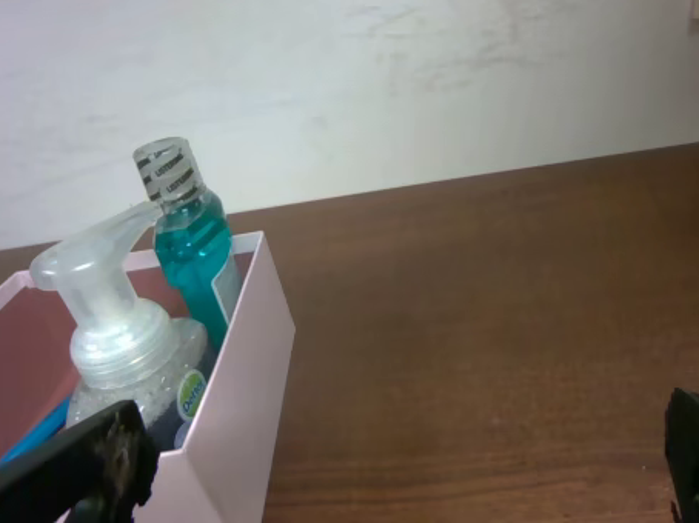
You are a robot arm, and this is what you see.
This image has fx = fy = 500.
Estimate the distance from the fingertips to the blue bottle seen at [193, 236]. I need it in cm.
22.7 cm
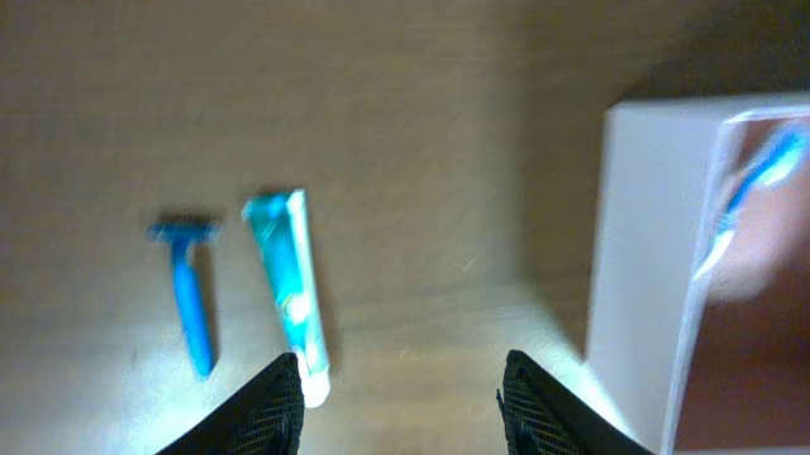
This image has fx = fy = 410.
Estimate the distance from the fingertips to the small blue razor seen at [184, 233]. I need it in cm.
21.9 cm
